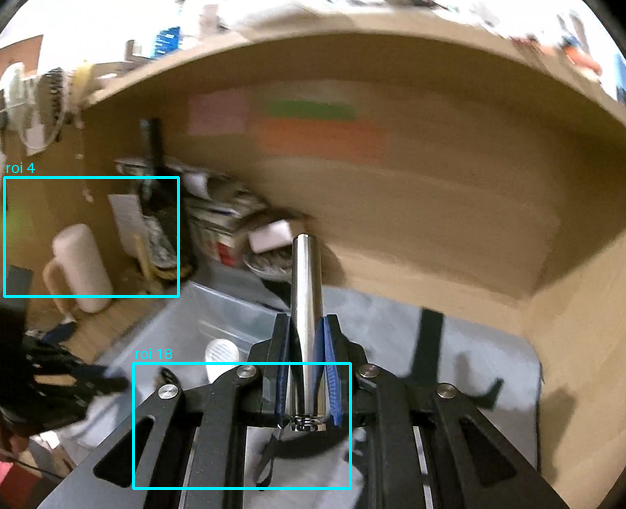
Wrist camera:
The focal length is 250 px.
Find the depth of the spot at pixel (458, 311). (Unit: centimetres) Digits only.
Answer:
40.5
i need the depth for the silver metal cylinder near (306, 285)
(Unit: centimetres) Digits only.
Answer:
12.8
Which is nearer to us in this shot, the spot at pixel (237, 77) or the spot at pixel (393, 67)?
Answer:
spot at pixel (393, 67)
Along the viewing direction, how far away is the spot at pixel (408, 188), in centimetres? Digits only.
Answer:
35.4
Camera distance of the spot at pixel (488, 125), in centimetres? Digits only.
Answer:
25.7
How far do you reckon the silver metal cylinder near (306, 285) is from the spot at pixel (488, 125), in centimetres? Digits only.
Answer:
34.2
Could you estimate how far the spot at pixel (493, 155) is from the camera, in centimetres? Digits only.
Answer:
27.4
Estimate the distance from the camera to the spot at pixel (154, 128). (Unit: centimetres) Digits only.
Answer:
26.3
